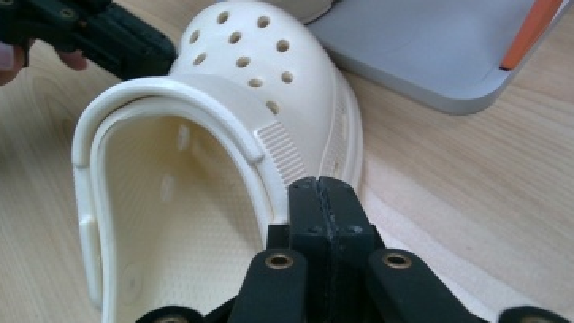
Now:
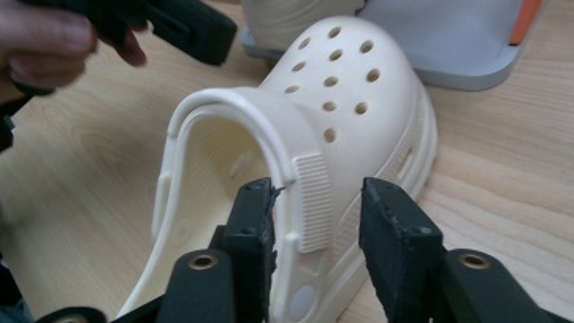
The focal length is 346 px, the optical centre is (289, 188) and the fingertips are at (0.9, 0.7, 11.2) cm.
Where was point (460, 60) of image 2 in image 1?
[443, 79]
